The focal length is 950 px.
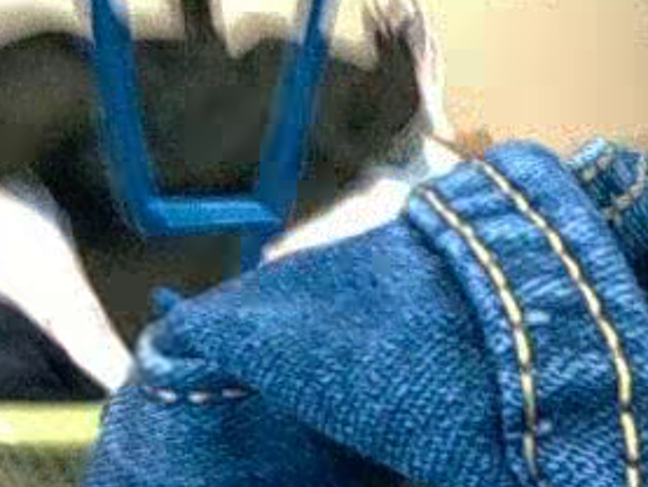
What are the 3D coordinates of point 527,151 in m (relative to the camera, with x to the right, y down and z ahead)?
(0.020, -0.009, 0.091)

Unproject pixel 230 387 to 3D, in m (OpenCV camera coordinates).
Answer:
(-0.008, 0.013, 0.086)

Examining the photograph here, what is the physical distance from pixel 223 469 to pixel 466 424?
0.02 metres

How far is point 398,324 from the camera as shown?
81 mm

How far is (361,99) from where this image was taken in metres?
0.49

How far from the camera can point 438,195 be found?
0.09 metres

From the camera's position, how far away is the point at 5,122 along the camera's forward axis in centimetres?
43.6

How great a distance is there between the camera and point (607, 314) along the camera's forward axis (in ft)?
0.25

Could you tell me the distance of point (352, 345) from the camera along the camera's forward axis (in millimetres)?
80

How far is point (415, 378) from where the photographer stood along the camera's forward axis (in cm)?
7.7

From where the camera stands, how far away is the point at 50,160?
42.4cm

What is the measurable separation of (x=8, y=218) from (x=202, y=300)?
333 mm

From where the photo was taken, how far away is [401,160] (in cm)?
47.2

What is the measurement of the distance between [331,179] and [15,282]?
0.14 metres

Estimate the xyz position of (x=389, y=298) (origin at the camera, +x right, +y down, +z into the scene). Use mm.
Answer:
(6, 5, 84)
